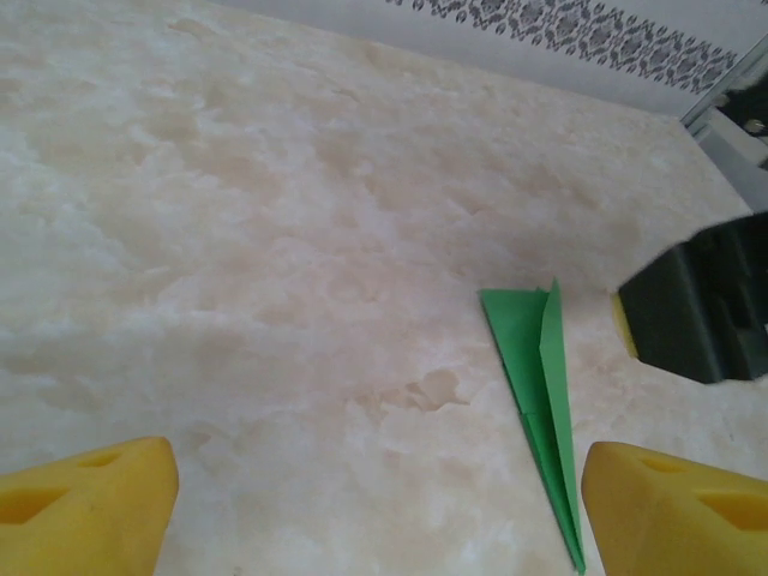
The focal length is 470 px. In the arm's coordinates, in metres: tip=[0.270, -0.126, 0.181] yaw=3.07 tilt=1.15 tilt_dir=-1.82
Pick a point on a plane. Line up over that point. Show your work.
Plane: at (537, 361)
Where the gripper would land: (244, 573)
Offset right in the image ≈ 0.187 m
Offset up in the image ≈ 0.146 m
Image right, in the arm's axes = (cos(yaw), sin(yaw)) = (cos(3.07), sin(3.07)) = (-0.997, 0.072)
Image up, in the arm's axes = (-sin(yaw), cos(yaw)) = (-0.072, -0.997)
Move = offset right × image right + offset up × image up = 0.187 × (-0.997, 0.072) + 0.146 × (-0.072, -0.997) = (-0.197, -0.132) m
Goal = tip + move = (0.270, -0.126) + (-0.197, -0.132) = (0.073, -0.258) m
Length of the move = √((-0.197)² + (-0.132)²) = 0.237 m
Lined up before moving (within 0.02 m)? 0.237 ≥ 0.02, so no
